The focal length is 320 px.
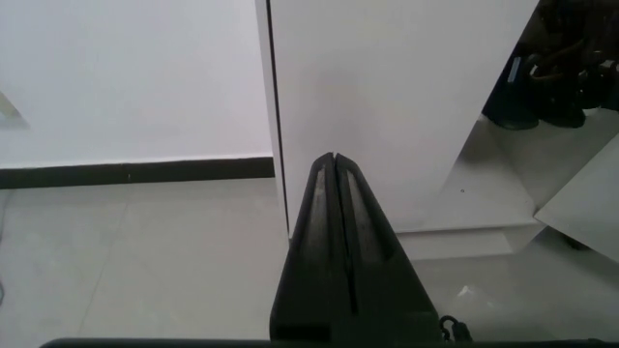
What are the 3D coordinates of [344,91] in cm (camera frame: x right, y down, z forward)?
(3.3, -7.6, 27.4)

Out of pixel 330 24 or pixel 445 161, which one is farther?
pixel 445 161

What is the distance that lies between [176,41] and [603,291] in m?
0.820

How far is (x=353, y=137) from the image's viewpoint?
0.316m

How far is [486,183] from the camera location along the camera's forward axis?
520 mm

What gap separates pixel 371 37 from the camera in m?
0.240

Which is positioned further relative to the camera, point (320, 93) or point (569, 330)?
point (569, 330)

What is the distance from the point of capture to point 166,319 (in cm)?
50.6

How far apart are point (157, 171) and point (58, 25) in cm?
28.1

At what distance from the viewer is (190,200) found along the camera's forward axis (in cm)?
63.3

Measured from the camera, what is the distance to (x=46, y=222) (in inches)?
23.76

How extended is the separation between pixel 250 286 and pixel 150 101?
35.6 centimetres

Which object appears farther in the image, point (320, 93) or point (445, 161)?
point (445, 161)

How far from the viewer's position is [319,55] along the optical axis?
0.814ft

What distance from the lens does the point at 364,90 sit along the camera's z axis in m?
0.276

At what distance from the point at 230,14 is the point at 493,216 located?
0.493m

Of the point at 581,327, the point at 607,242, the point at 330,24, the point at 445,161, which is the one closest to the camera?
the point at 330,24

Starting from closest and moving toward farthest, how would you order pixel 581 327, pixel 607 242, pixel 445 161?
pixel 445 161 → pixel 607 242 → pixel 581 327

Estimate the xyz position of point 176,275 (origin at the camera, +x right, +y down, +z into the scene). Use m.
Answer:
(-0.228, 0.171, 0.547)

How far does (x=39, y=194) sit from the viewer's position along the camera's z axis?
63.9cm

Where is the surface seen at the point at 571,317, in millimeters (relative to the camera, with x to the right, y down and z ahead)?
(443, 234, 520)

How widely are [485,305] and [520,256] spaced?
132 mm

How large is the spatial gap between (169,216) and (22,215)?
0.290m
